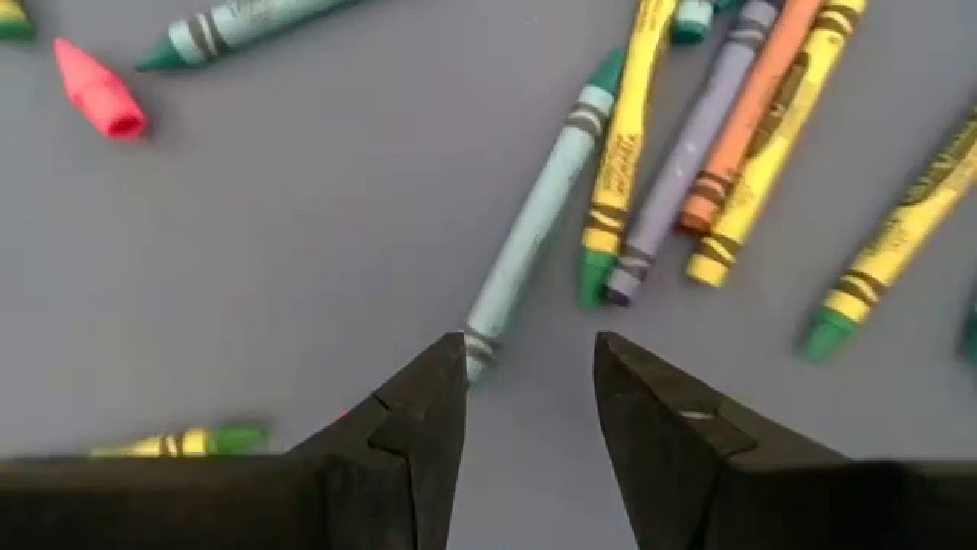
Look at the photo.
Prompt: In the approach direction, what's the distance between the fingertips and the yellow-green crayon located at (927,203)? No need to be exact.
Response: about 2 centimetres

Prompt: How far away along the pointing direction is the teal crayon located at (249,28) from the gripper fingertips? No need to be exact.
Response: about 4 centimetres

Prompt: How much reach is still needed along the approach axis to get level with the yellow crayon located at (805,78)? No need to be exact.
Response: about 3 centimetres

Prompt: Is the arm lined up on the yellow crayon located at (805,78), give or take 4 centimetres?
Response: no

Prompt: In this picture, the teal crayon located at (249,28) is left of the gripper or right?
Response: left

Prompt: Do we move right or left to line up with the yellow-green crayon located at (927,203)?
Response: right

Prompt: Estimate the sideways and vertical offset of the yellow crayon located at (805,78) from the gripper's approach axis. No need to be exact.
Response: right by 7 centimetres; up by 6 centimetres

